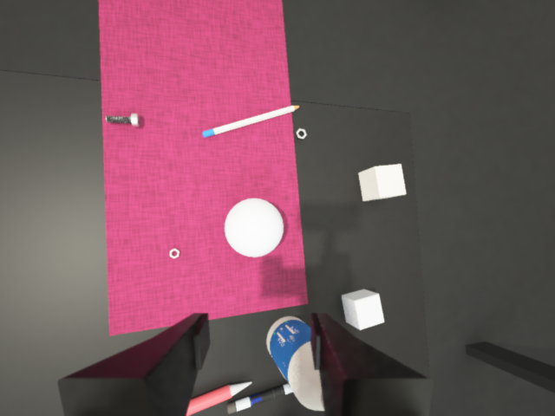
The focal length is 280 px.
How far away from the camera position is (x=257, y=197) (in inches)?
14.23

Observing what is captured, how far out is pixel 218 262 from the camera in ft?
1.116

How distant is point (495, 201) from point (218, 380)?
67.44 inches

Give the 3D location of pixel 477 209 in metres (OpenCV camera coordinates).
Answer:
(1.038, 0.007, 1.455)

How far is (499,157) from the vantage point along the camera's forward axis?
1535mm

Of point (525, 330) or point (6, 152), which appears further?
point (525, 330)

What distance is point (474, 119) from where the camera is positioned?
1.511 m

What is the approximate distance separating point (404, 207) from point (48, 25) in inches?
52.22

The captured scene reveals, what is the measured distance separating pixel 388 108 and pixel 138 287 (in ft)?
4.541

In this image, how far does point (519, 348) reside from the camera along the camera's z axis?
1443 millimetres

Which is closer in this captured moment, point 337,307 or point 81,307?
point 81,307

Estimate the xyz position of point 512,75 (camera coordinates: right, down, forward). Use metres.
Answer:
(1.365, -0.767, 1.626)

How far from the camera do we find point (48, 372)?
0.285m

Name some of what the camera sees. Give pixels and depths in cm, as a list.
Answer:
- bolt [125, 120]: 31.8 cm
- marker [214, 397]: 31.4 cm
- nut [302, 132]: 38.4 cm
- bottle [296, 360]: 26.0 cm
- pen [258, 398]: 33.0 cm
- pencil [249, 120]: 36.1 cm

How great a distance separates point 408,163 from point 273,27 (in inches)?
11.04

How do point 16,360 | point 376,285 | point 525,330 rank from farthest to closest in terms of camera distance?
1. point 525,330
2. point 376,285
3. point 16,360

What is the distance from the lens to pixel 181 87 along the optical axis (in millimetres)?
349

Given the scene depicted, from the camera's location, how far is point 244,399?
32.9 cm
